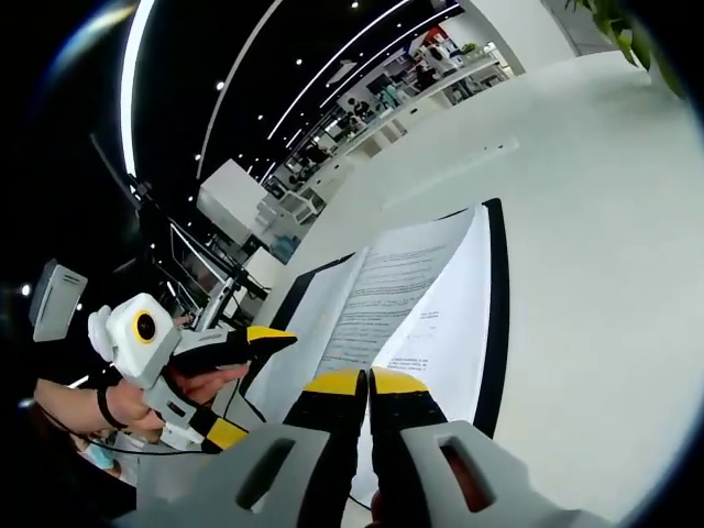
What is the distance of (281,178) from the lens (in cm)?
490.4

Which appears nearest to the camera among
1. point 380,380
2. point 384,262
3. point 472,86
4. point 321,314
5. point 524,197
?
point 380,380

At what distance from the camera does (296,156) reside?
483.7cm

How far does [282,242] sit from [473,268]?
4.197m

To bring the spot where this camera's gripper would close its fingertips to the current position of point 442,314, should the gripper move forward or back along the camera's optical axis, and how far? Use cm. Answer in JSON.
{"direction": "forward", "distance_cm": 5.9}

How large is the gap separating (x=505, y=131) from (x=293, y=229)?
3778mm

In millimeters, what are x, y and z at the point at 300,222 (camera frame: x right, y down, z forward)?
(-939, -725, 3495)

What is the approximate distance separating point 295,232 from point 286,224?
0.667ft

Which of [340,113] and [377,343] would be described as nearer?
[377,343]

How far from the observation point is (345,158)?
8.119ft

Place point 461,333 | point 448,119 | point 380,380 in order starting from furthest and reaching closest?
1. point 448,119
2. point 461,333
3. point 380,380

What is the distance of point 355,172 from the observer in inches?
40.38

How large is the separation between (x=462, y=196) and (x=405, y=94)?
10.273 feet

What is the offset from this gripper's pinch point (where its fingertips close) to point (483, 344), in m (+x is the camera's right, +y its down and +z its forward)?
(0.081, -0.009, 0.014)

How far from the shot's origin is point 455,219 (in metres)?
0.255

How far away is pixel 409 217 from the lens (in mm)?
355

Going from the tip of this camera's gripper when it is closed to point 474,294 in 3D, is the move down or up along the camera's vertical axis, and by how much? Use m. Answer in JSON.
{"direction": "up", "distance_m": 0.041}

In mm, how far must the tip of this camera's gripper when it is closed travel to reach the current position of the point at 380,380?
34

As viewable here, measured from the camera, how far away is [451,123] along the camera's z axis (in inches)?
21.41

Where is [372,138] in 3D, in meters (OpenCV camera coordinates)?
(0.154, -1.785, 2.804)

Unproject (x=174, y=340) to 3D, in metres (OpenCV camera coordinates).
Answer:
(-0.186, 0.071, 0.168)

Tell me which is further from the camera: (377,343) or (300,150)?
(300,150)

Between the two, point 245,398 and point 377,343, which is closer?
point 377,343

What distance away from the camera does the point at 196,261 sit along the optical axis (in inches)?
22.29

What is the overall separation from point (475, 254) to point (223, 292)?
0.613m

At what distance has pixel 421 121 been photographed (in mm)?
1840

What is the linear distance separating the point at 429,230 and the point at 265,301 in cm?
56.9
